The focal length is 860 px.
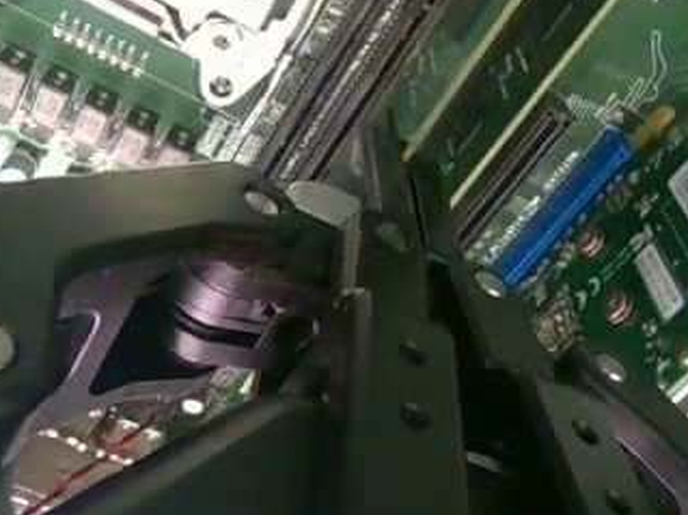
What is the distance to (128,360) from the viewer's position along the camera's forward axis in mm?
107

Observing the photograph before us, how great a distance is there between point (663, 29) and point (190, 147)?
0.111 metres

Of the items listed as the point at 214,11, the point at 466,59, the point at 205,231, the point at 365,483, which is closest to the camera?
the point at 365,483

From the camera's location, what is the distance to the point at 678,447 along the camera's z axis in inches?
4.45

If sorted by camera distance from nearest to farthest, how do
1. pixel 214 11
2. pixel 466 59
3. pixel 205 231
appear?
pixel 205 231, pixel 466 59, pixel 214 11

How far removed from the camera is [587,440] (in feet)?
0.325

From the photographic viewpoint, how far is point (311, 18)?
7.26 inches

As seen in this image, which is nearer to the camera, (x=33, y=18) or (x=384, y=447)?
(x=384, y=447)

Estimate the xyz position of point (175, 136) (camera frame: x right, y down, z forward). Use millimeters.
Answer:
(-40, -29, 200)

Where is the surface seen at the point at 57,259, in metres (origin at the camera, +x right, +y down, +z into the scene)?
(-0.029, 0.000, 0.087)

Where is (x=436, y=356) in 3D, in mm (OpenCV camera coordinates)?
(11, 11, 99)

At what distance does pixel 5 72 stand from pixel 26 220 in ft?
0.369

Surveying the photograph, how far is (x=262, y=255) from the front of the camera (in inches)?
4.52

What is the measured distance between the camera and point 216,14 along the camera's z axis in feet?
0.593

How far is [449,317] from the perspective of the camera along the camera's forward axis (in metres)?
0.125

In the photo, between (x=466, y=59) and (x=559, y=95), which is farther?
(x=559, y=95)

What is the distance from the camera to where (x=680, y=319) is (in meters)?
0.158

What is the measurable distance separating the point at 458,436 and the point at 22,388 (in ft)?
0.139

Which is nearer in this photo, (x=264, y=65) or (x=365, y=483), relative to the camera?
(x=365, y=483)

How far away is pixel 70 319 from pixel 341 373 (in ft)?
0.107

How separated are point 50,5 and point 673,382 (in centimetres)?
14.9

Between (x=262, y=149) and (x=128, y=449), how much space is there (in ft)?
0.332

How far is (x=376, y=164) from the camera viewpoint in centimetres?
15.4
